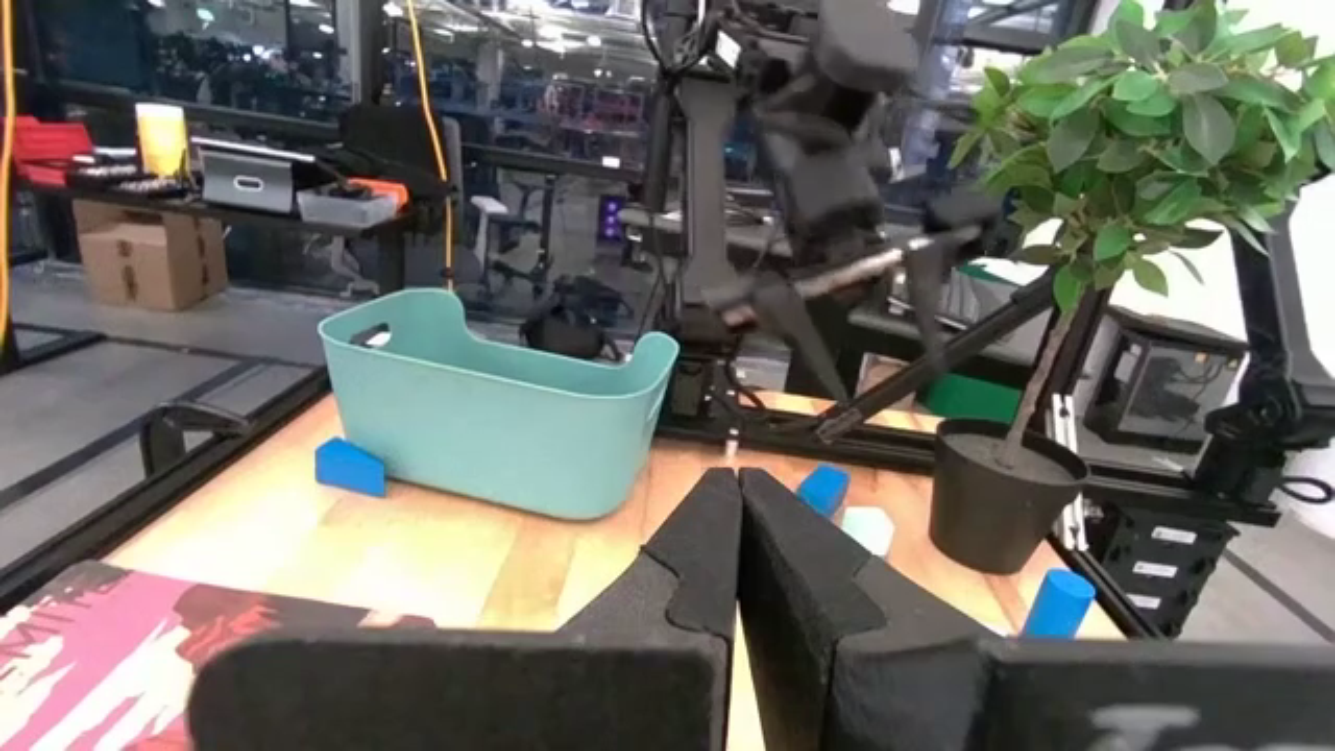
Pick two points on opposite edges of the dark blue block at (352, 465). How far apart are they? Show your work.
Physical span ~ 5.7 cm
Edge pixels: (315, 457), (384, 473)
Span in the image = sqrt((384 - 315)**2 + (473 - 457)**2) = 71 px
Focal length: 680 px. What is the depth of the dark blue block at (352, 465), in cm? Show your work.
Distance from the camera = focal length * physical span / span in the image = 680 * 5.7 / 71 = 54.6 cm
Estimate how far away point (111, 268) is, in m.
2.945
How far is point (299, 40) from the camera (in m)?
3.113
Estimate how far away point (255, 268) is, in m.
3.378
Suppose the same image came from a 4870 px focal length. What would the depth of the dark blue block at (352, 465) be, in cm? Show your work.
Distance from the camera = focal length * physical span / span in the image = 4870 * 5.7 / 71 = 391.0 cm
